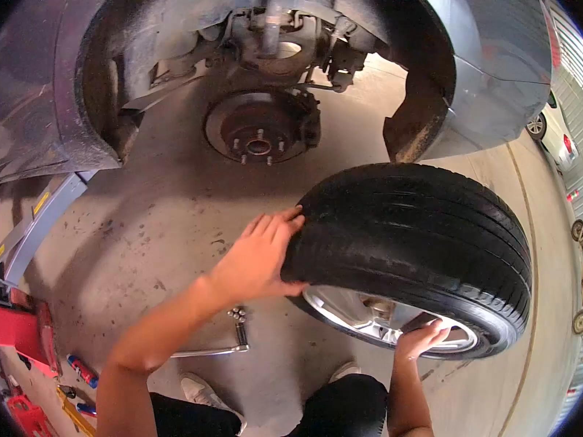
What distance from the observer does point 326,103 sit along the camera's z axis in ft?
3.91

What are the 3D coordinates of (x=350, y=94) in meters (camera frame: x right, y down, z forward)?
(0.390, -0.809, 1.277)

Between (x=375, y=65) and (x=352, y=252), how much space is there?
81.19 inches

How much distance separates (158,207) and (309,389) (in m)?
0.89

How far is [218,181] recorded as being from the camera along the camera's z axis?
2.907 ft

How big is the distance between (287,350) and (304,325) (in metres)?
0.10

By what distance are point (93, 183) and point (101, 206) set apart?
0.536ft

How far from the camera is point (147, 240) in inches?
28.48

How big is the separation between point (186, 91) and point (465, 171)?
1.83 meters

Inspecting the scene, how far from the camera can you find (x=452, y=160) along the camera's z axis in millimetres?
1159

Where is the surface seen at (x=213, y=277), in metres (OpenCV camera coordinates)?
(-0.113, 0.086, 0.304)

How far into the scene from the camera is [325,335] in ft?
2.31

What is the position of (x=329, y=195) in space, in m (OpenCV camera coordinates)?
(0.058, -0.035, 0.340)

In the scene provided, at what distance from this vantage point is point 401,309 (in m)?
0.33

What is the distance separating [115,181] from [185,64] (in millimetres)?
636

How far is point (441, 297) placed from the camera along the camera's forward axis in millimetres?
200

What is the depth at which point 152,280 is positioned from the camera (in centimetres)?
67.5

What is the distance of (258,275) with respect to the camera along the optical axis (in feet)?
1.04
